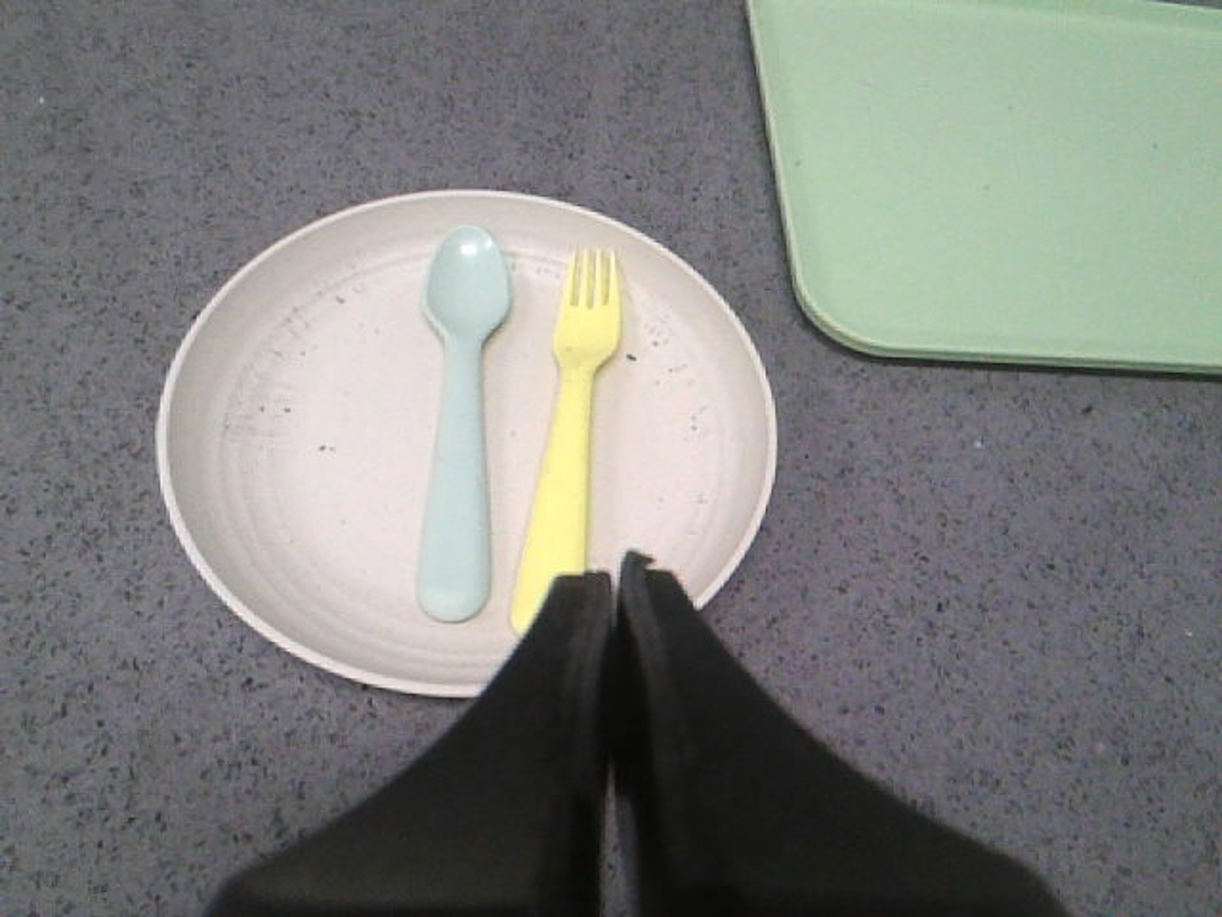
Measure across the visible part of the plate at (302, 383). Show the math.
Actual size ≈ 19.8 cm
Edges: (182, 542), (737, 321)
Apparent size = √((737 - 182)² + (542 - 321)²) = 597 px
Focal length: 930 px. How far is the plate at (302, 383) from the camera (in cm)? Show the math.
Distance = focal length · actual size / apparent size = 930 · 19.8 / 597 = 30.8 cm
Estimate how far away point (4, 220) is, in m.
0.36
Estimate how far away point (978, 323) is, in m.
0.39
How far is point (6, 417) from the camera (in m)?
0.32
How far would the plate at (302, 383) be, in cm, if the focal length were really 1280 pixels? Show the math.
Distance = focal length · actual size / apparent size = 1280 · 19.8 / 597 = 42.5 cm
